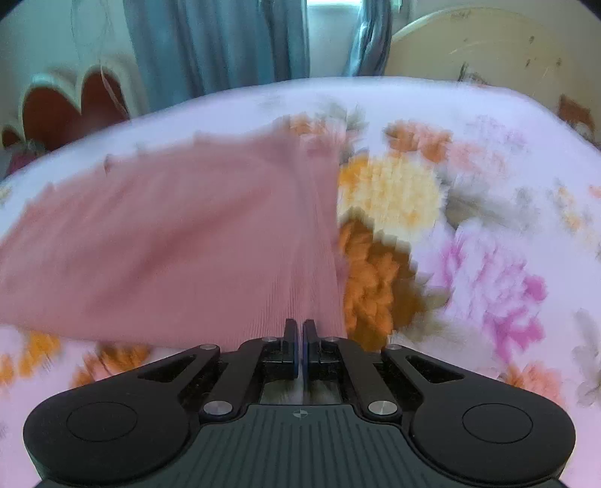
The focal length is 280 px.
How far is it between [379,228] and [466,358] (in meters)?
0.12

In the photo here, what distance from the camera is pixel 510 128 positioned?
36.8cm

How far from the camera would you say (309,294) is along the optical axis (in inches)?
6.63

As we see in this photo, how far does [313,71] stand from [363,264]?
1290 mm

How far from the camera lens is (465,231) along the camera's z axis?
21.5 cm

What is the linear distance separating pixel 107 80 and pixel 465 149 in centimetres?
165.4

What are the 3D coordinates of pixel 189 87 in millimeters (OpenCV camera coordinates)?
(-543, -849, 1094)

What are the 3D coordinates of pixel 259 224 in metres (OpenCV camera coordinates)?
(-0.035, -0.031, 0.232)

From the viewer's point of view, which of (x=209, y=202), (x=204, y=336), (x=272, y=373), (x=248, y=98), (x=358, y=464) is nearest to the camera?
(x=358, y=464)

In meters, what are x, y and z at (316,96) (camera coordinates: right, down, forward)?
(0.027, -0.294, 0.436)

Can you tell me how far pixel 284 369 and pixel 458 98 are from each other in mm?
614

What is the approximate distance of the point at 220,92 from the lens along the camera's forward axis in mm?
1149

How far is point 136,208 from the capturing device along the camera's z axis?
0.842ft

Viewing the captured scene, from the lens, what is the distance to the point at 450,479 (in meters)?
0.03

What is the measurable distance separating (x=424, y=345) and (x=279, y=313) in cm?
9.2

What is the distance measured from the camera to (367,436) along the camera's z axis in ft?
0.16

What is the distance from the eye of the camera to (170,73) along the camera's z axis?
1018 millimetres

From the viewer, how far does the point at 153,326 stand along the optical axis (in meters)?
0.17

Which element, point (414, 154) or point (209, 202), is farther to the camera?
point (414, 154)

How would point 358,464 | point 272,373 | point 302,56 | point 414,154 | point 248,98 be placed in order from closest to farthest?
1. point 358,464
2. point 272,373
3. point 414,154
4. point 248,98
5. point 302,56

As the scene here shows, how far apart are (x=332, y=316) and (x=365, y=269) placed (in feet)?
0.17

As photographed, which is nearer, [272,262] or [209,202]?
[272,262]

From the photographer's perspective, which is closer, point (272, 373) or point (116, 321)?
point (272, 373)
